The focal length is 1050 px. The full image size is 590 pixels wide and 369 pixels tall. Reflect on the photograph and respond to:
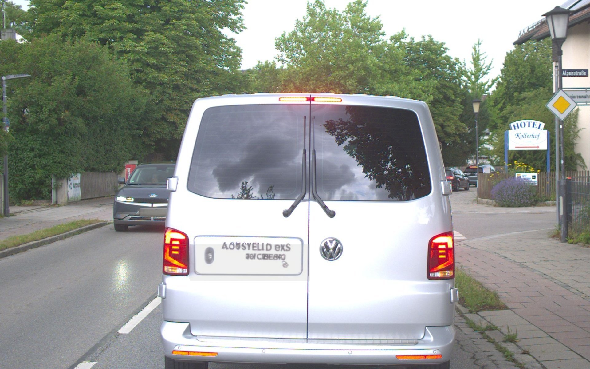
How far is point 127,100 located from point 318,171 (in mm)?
34744

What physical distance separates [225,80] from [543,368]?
139 feet

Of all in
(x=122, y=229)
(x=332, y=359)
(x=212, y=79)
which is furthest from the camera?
(x=212, y=79)

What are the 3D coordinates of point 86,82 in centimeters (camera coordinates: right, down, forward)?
(-682, -322, 3469)

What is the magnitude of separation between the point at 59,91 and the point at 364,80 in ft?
155

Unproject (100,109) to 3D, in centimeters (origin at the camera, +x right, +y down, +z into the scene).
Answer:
(-660, -241, 3605)

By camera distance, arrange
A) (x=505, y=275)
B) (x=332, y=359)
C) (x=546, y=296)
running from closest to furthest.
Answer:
(x=332, y=359) → (x=546, y=296) → (x=505, y=275)

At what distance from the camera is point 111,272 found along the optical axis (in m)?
14.8

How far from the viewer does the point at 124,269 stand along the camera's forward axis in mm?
15319

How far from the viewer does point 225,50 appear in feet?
169

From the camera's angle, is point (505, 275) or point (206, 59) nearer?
point (505, 275)

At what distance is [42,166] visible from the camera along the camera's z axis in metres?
35.6

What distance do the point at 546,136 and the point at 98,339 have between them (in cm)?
2850

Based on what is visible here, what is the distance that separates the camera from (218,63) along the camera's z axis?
48923mm

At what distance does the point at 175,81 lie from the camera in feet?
155

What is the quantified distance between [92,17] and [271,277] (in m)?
43.2

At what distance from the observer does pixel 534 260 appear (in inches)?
620

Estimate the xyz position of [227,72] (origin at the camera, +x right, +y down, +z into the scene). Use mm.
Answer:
(-3217, -5314, 51815)

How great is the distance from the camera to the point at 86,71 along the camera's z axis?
35308 mm

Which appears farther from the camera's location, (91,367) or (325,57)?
(325,57)

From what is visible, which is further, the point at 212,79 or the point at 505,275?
the point at 212,79

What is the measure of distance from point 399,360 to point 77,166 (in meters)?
30.9

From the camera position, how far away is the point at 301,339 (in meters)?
6.10
